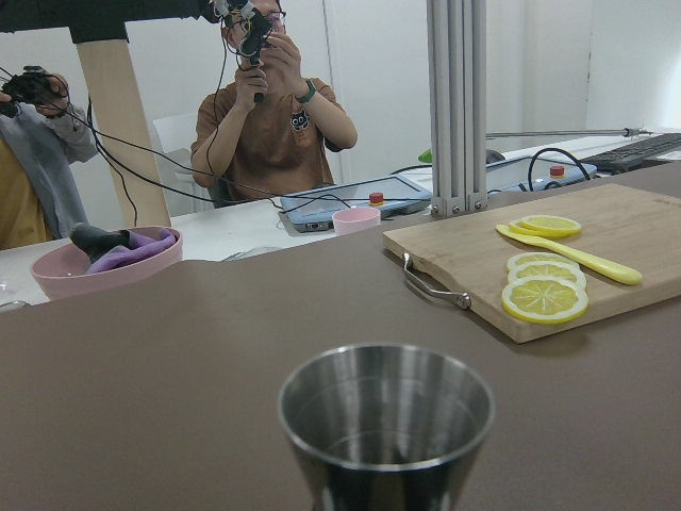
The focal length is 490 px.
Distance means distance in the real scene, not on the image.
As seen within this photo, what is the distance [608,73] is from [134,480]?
2.56m

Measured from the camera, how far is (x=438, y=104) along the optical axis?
1.897 feet

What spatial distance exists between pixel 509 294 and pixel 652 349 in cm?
9.8

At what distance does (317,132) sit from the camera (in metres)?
1.59

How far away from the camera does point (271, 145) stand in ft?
5.08

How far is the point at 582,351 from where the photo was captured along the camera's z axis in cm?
33.6

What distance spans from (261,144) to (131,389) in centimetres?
127.6

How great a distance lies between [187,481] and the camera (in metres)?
0.26

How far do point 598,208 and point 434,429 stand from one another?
1.457 ft

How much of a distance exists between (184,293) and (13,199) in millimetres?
1014

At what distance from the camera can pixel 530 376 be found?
317mm

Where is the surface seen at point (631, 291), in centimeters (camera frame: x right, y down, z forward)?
(21.8, 2.5, 37.1)

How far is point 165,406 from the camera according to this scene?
0.33 metres

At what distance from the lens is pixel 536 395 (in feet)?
0.98

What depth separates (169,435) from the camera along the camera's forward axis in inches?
11.83

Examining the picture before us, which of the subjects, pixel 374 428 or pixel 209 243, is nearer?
pixel 374 428

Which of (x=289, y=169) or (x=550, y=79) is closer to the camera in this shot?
(x=289, y=169)

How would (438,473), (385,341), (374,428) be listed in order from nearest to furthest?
(438,473)
(374,428)
(385,341)

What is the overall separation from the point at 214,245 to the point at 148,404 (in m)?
0.65

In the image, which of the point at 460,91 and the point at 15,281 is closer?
the point at 460,91

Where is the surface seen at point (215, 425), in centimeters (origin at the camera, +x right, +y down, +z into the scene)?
(-7.8, 10.3, 30.5)

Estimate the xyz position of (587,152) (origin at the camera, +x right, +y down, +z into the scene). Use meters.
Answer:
(0.663, -0.283, 1.328)

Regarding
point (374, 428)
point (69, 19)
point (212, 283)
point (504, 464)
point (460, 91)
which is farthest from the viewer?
point (69, 19)
